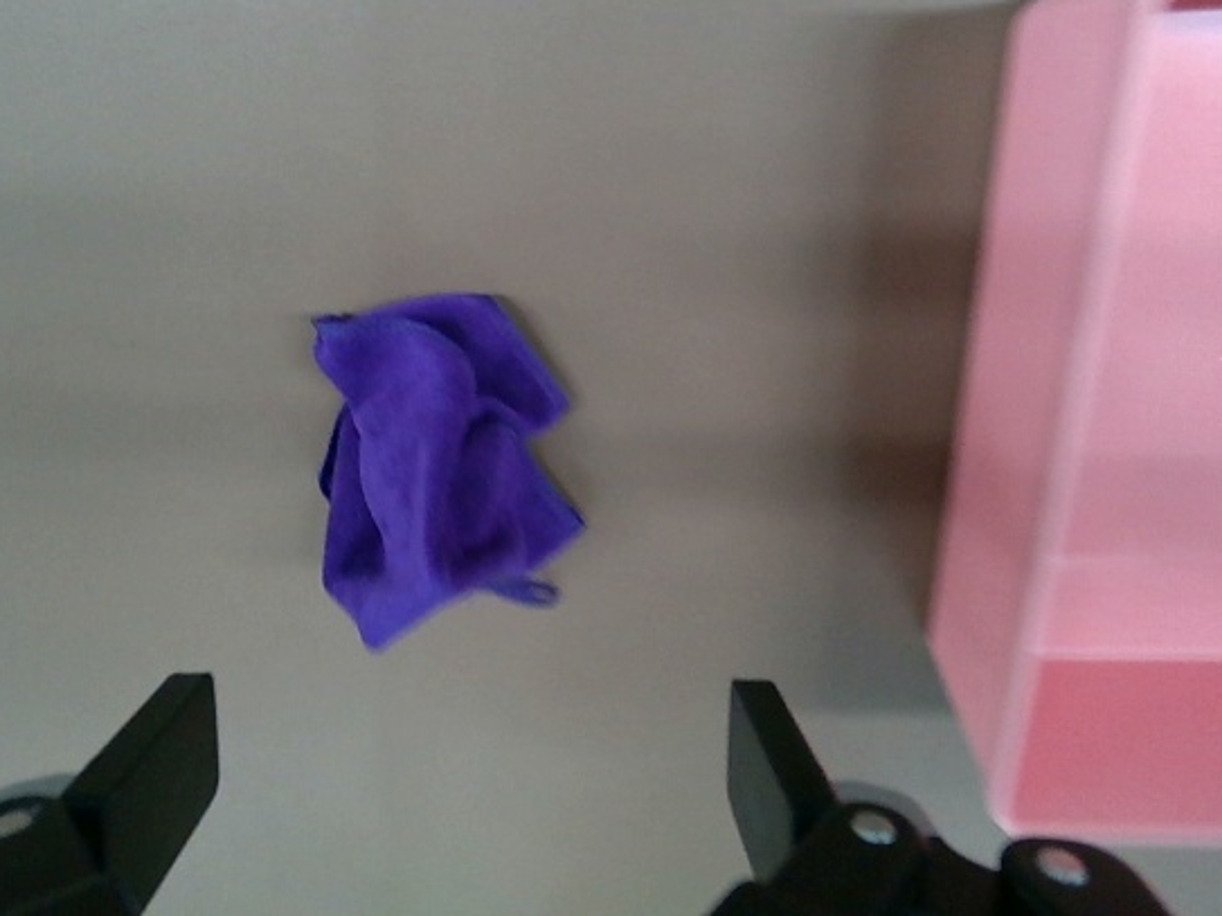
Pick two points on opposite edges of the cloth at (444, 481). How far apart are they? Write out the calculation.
Actual size ≈ 12.5 cm
Opposite edges: (424, 298), (457, 596)
Size in pixels = √((457 − 424)² + (596 − 298)²) = 300 px
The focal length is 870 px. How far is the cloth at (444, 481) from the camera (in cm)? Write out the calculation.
Depth = focal length × actual size / size in pixels = 870 × 12.5 / 300 = 36.2 cm
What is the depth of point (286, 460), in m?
0.414
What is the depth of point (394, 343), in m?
0.352
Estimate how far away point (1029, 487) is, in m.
0.311
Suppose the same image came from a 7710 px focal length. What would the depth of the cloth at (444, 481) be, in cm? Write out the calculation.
Depth = focal length × actual size / size in pixels = 7710 × 12.5 / 300 = 321.2 cm
